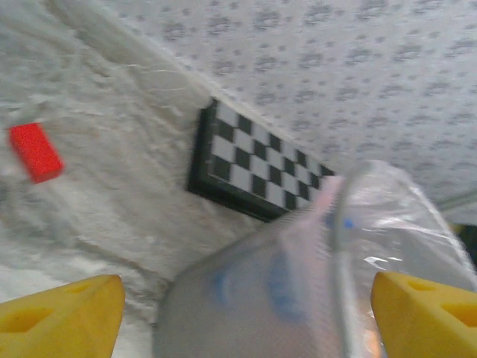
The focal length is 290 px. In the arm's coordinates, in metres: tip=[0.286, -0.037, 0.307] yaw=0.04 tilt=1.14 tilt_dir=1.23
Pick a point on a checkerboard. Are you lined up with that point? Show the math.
Checkerboard: at (249, 171)
Going straight down, the gripper lands at: (62, 336)
Error right in the picture: about 0.209 m
Error up in the picture: about 0.264 m
Picture right, in the arm's axes = (cos(yaw), sin(yaw)) = (cos(0.04), sin(0.04)) = (0.999, 0.040)
Picture up, in the arm's axes = (-sin(yaw), cos(yaw)) = (-0.040, 0.999)
Move = error right * picture right + error up * picture up = 0.209 * (0.999, 0.040) + 0.264 * (-0.040, 0.999) = (0.198, 0.272) m
New position = tip + move = (0.286, -0.037) + (0.198, 0.272) = (0.484, 0.235) m
Distance to move = sqrt(0.198^2 + 0.272^2) = 0.336 m
Lined up (within 0.02 m)? 0.336 >= 0.02, so no
